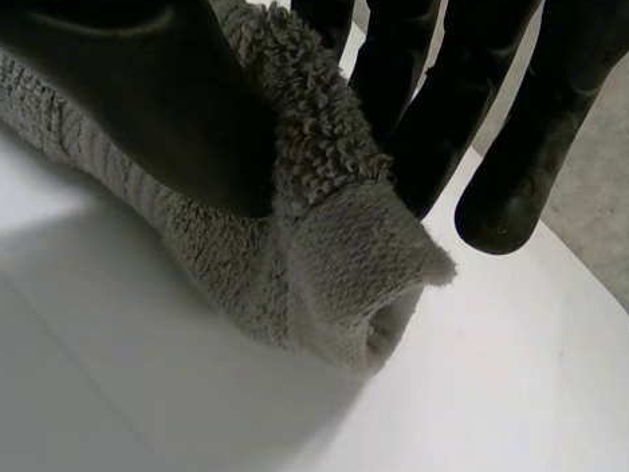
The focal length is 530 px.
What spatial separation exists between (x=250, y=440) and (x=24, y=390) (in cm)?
5.5

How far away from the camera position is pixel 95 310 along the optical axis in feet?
0.433

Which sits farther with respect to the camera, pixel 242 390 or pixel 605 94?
pixel 605 94

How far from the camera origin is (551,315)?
372 millimetres

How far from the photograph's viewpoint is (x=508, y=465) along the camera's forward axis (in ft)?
0.679

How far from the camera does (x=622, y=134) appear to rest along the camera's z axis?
53.1 centimetres

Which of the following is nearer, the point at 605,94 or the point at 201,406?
the point at 201,406

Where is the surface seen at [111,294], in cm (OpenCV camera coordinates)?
(-5.2, 1.5, 13.8)

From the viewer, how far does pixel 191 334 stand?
0.146 metres

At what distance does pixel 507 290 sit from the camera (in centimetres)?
34.3

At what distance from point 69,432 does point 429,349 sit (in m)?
0.153

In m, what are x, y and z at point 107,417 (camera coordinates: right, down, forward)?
(-0.046, 0.040, 0.117)

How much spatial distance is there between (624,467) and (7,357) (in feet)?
1.029

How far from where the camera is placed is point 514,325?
1.012 ft

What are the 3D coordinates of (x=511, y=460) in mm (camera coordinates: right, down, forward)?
(81, 93, 211)

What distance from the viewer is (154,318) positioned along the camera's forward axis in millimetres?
141

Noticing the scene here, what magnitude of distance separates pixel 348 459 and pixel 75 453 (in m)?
0.078

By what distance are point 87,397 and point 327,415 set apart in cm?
7.2

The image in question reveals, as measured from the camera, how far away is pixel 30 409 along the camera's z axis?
108 mm

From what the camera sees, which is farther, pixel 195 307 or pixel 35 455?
pixel 195 307

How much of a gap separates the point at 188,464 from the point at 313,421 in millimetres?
44

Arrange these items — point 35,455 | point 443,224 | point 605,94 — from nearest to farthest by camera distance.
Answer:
point 35,455, point 443,224, point 605,94

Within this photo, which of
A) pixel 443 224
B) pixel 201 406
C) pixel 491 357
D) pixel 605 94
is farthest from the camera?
pixel 605 94
